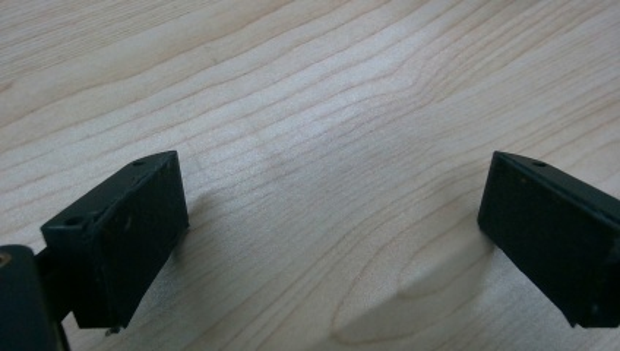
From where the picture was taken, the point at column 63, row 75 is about 114 millimeters away.
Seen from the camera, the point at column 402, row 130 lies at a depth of 105 millimeters.
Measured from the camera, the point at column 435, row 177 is 99 millimeters away.
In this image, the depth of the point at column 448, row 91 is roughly 112 millimeters.
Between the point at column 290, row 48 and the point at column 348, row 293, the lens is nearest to the point at column 348, row 293.
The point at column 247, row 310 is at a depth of 84 millimeters.
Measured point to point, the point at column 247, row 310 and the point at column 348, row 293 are 27 millimeters apart.
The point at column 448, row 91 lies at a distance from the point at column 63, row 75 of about 139 millimeters.
